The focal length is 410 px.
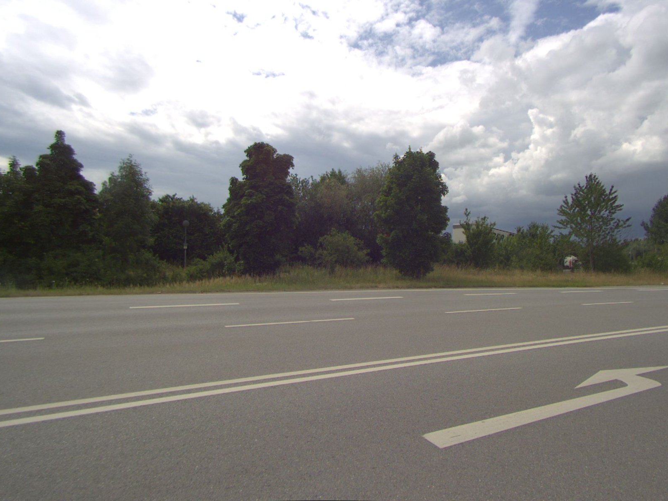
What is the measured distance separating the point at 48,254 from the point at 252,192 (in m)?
10.9

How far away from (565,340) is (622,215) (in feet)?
121

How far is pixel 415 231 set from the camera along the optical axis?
26411 mm

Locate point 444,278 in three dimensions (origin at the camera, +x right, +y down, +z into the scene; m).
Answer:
(6.62, 1.61, 24.79)

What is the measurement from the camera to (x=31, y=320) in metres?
8.07

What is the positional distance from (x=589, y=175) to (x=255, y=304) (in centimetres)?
3897

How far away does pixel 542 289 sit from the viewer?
17.8 meters

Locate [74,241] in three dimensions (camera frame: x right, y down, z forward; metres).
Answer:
(-14.42, -0.46, 22.67)

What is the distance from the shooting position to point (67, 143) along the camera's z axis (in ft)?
75.8

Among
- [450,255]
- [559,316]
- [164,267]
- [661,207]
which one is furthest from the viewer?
[661,207]

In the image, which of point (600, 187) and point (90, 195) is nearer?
point (90, 195)

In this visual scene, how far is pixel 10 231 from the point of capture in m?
20.9

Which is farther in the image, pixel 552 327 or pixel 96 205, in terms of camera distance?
pixel 96 205

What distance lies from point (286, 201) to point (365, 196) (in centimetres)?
1460

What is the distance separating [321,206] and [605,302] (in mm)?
22593

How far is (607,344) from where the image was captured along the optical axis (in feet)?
22.8

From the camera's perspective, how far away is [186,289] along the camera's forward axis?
1584 cm

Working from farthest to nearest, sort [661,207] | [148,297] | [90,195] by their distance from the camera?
[661,207], [90,195], [148,297]

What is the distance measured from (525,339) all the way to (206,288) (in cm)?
1249

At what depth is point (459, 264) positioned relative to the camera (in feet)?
123

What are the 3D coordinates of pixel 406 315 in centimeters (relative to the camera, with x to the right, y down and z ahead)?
(170, 148, 976)

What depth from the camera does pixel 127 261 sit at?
1003 inches
